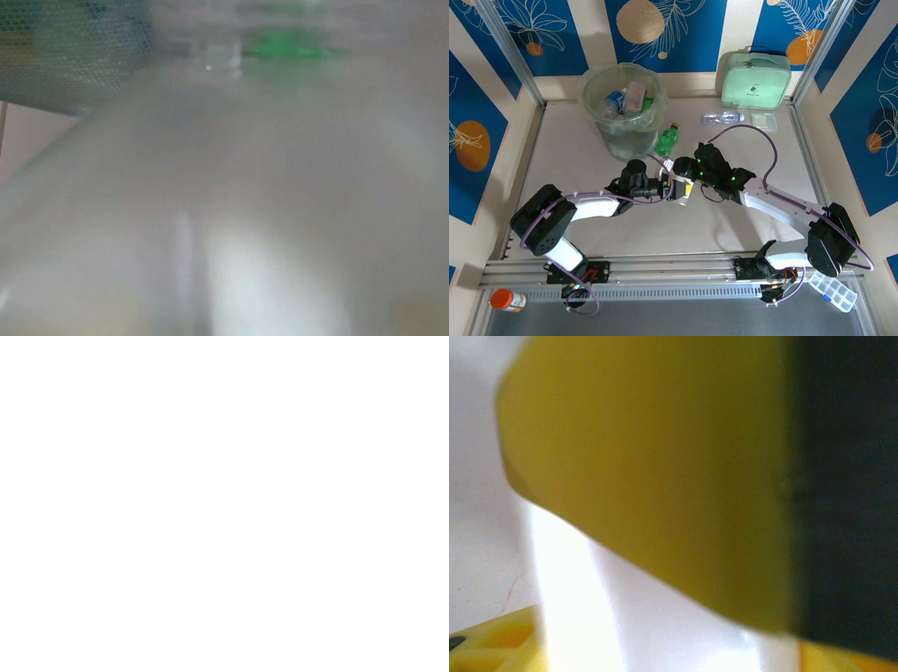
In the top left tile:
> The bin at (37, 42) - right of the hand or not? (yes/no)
no
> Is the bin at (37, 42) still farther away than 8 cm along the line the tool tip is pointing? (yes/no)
yes
